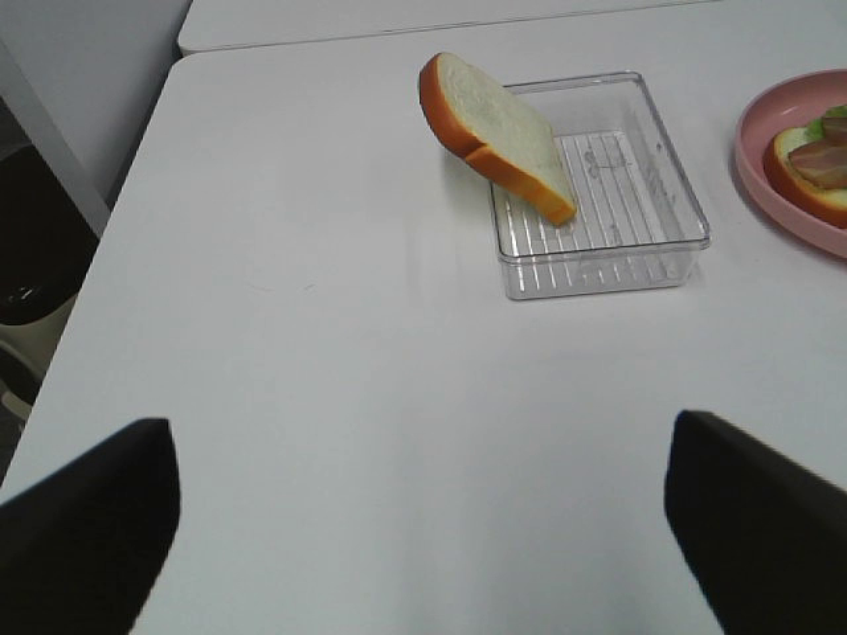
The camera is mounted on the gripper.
[request] Find how much the bread @ x=478, y=119 is above or below the end effector axis, per the wrist camera.
[reply] up 22 millimetres
[request] How far should the hand move laterally to line up with the bread @ x=478, y=119?
[reply] right 44 millimetres
